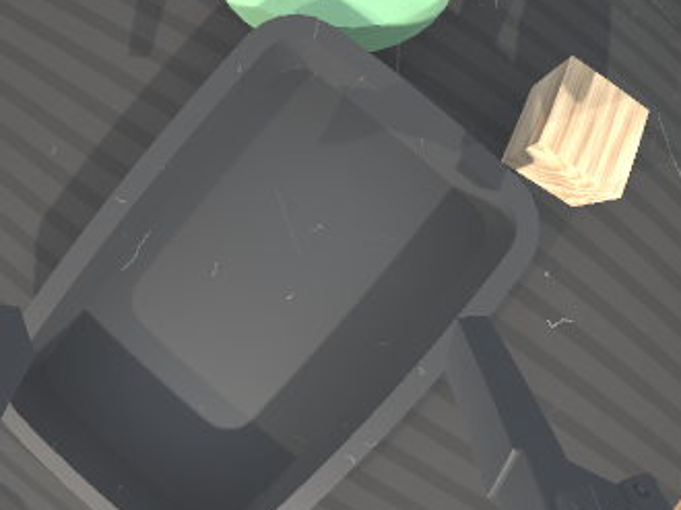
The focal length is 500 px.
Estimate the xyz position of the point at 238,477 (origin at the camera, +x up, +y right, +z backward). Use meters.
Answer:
(-0.085, -0.036, -0.175)

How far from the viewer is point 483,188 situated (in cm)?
15.7

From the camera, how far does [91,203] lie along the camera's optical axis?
17.5 cm

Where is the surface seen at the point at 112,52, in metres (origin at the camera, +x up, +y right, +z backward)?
(0.082, -0.089, -0.174)

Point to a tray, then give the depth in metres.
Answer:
(265,298), 0.175 metres

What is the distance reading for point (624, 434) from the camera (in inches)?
7.33

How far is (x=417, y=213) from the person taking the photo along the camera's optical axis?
17.8 cm

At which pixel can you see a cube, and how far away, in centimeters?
(576, 135), 14.8 centimeters

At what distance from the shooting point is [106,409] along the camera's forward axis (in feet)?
0.565

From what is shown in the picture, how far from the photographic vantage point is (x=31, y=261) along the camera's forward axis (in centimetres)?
17.3

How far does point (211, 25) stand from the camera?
0.177m

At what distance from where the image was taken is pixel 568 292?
0.604 ft
